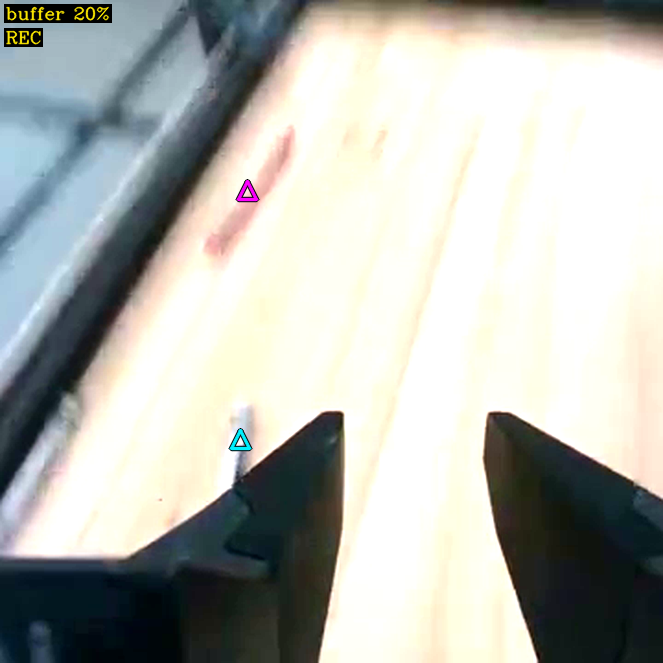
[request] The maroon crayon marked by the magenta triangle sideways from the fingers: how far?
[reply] Left by 79 mm.
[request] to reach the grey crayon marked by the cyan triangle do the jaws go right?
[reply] No.
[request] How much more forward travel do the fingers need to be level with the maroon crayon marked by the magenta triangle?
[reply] 234 mm.
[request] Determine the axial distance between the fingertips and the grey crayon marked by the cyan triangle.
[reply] 115 mm.
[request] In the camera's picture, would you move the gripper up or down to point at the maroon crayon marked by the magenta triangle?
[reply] Up.
